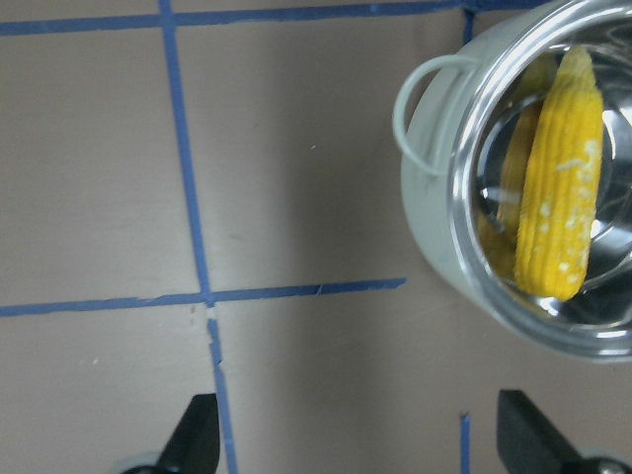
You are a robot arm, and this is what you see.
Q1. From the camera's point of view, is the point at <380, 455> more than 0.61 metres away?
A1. nope

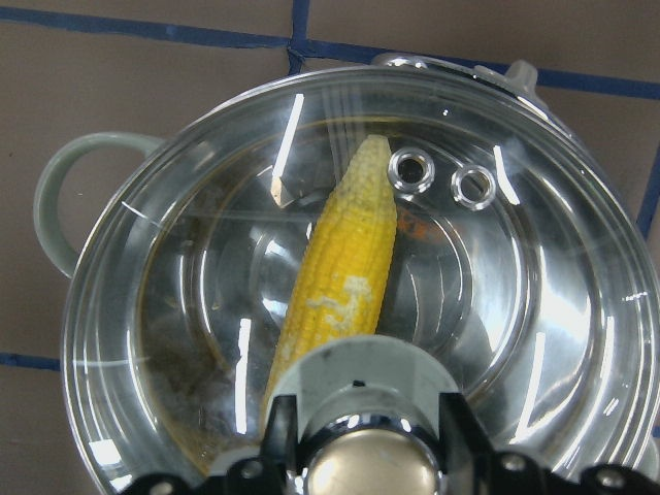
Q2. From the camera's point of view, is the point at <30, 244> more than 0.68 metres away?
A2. nope

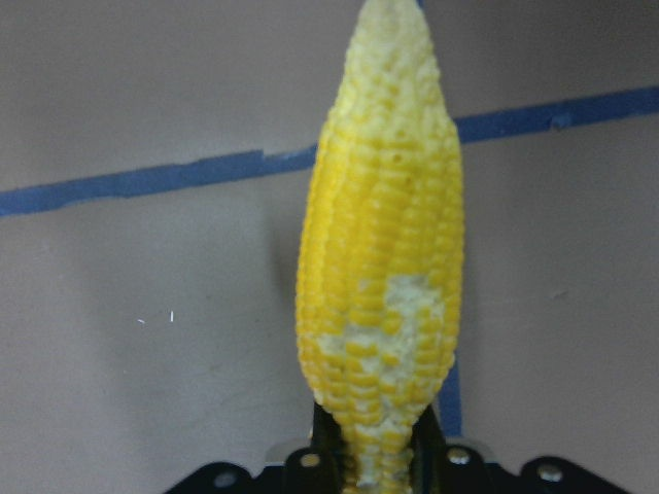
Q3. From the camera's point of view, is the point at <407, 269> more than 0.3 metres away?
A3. nope

